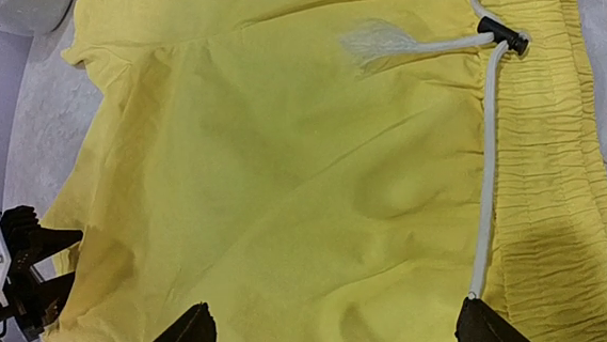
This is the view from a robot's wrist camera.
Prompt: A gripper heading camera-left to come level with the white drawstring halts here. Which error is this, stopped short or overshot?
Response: overshot

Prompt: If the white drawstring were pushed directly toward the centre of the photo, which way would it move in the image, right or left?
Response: left

